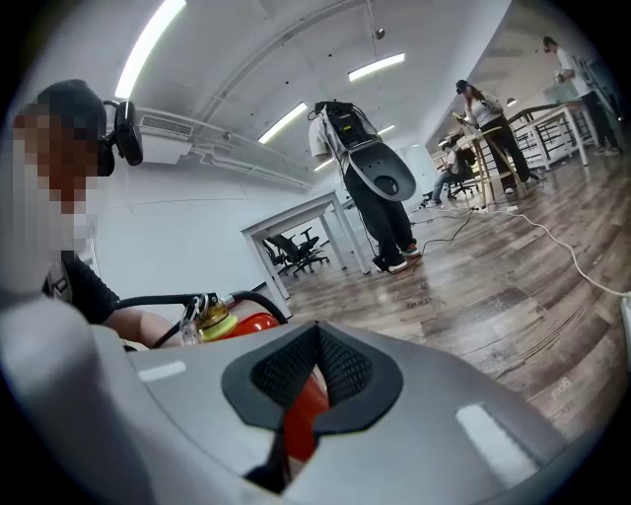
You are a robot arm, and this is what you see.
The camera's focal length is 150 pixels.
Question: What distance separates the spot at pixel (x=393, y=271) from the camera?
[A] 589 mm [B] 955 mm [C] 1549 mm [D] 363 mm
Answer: [B] 955 mm

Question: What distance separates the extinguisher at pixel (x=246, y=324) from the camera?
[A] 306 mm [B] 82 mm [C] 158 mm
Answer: [C] 158 mm

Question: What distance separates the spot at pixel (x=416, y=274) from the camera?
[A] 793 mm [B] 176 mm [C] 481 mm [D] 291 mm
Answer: [A] 793 mm

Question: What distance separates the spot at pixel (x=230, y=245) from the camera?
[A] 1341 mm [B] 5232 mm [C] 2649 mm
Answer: [C] 2649 mm

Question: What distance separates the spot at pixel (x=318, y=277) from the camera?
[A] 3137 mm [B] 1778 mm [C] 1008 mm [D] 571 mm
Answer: [B] 1778 mm

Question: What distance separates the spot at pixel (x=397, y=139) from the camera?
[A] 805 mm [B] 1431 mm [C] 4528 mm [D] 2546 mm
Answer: [C] 4528 mm

